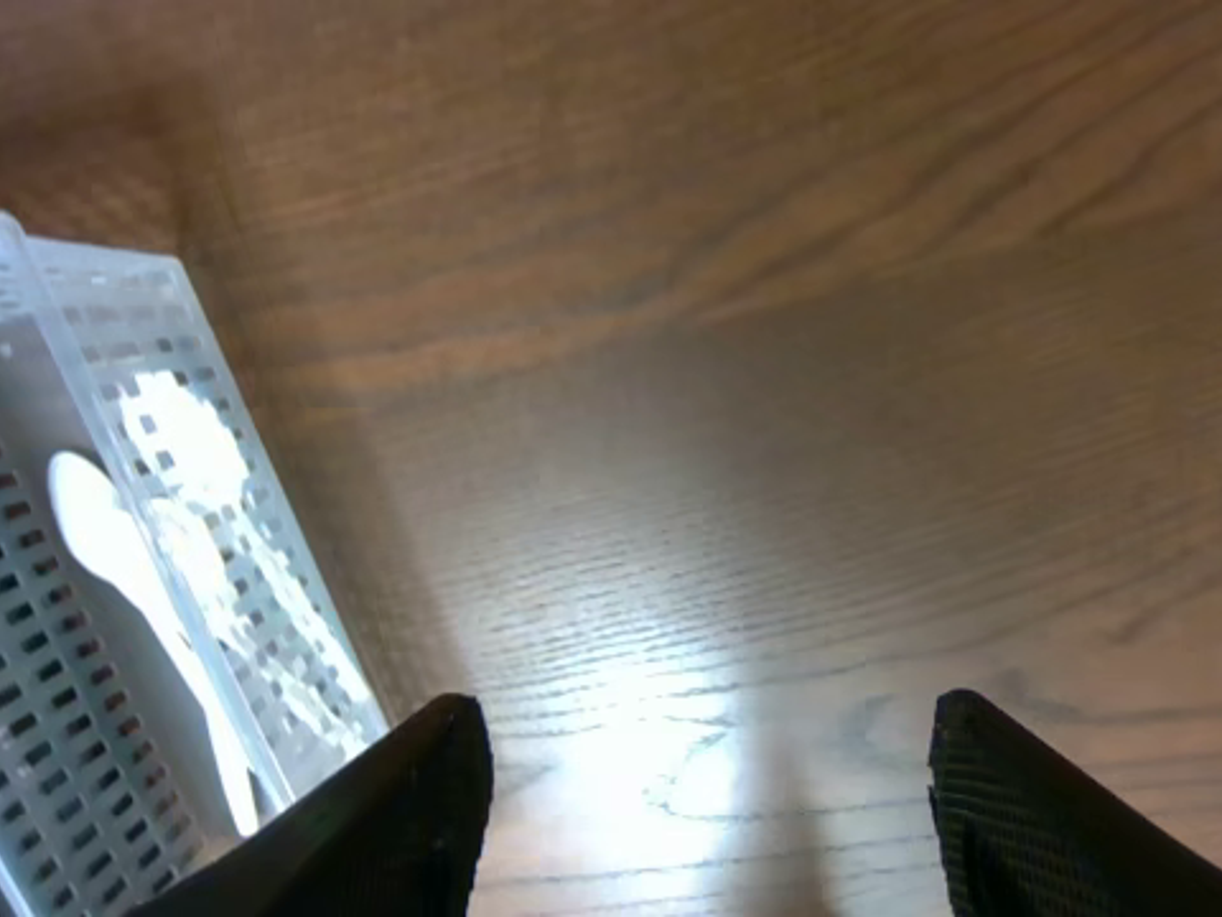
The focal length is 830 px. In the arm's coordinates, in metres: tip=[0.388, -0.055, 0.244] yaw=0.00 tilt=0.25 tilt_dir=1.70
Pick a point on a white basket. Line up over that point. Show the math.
White basket: pixel (44, 709)
Spot straight below the gripper: (718, 425)
Offset right in the picture ≈ -0.277 m
Offset up in the picture ≈ -0.115 m
Picture right, in the arm's axes = (cos(yaw), sin(yaw)) = (cos(0.00), sin(0.00)) = (1.000, 0.000)
Picture up, in the arm's axes = (-sin(yaw), cos(yaw)) = (0.000, 1.000)
Move = offset right × picture right + offset up × picture up = -0.277 × (1.000, 0.000) + (-0.115) × (0.000, 1.000) = (-0.277, -0.115) m
Goal = tip + move = (0.388, -0.055) + (-0.277, -0.115) = (0.111, -0.170) m
Distance to move = √((-0.277)² + (-0.115)²) = 0.300 m
Lined up before moving (within 0.02 m)? 0.300 ≥ 0.02, so no
